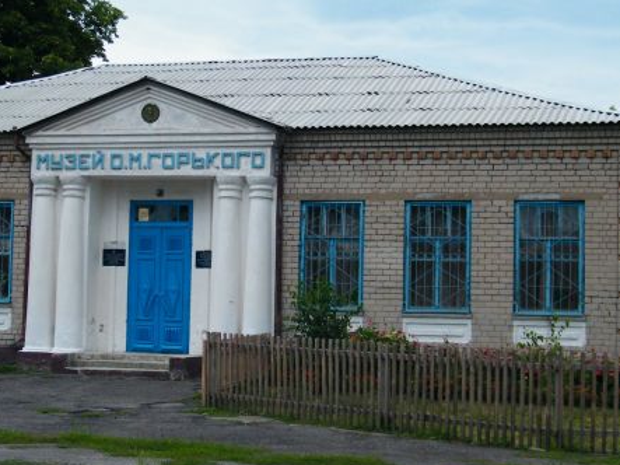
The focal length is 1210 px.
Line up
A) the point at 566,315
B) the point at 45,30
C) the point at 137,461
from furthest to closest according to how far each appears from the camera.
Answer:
the point at 45,30 → the point at 566,315 → the point at 137,461

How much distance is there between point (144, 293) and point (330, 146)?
155 inches

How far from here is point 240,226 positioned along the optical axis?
18.9 meters

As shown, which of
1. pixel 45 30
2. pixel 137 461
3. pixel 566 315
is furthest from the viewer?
pixel 45 30

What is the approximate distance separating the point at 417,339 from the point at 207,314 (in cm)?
345

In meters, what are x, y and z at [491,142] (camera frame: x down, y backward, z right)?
(-1.37, -18.58, 2.76)

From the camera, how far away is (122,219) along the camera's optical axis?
20.1 meters

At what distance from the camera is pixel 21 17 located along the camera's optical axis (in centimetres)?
3285

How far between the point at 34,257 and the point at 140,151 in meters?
2.45

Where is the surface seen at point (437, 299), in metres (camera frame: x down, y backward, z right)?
(1.02, -18.76, 1.95)

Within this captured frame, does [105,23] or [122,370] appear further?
[105,23]

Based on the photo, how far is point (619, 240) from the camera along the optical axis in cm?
1812

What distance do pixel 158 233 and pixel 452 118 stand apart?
5150mm

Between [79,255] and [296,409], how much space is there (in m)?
6.77

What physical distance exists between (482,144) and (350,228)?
7.90ft

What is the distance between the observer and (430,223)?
18.9 meters

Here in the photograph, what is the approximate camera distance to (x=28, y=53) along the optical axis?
1264 inches

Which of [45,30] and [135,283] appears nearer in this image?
[135,283]

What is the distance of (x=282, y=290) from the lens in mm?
19133

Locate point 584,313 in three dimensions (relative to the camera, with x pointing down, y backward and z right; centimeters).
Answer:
(119, -1820, 404)

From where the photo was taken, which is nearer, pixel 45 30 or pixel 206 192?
pixel 206 192

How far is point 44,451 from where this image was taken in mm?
10969

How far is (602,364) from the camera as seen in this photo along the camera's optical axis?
12222 mm
